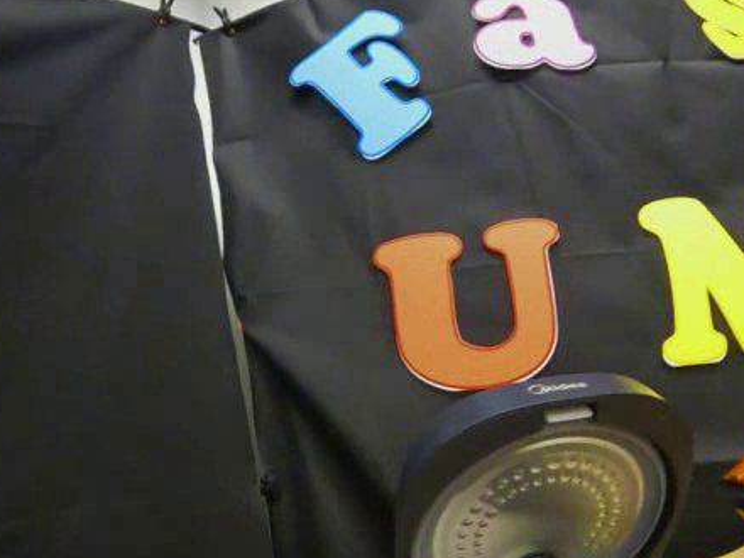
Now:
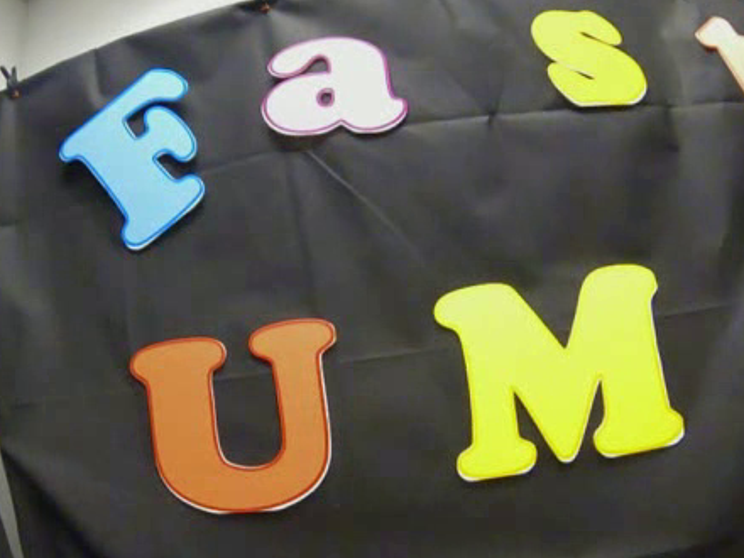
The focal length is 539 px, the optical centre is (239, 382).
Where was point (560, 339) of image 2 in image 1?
[742, 247]
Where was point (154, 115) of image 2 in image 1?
[376, 48]
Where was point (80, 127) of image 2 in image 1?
[305, 57]
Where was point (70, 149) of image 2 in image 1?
[299, 76]
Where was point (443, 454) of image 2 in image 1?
[651, 340]
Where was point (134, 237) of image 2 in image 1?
[370, 149]
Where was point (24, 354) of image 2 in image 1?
[269, 252]
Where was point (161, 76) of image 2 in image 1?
[376, 17]
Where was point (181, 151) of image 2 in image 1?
[406, 78]
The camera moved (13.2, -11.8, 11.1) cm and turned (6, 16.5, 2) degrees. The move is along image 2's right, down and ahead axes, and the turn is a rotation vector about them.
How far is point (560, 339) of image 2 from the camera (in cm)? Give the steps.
Same point in image 1: (742, 247)
Lens distortion: too large to triangulate
Estimated depth ≈ 61.2 cm
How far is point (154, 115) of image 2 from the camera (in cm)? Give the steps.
Same point in image 1: (376, 48)
Lens distortion: too large to triangulate
Estimated depth ≈ 83.7 cm
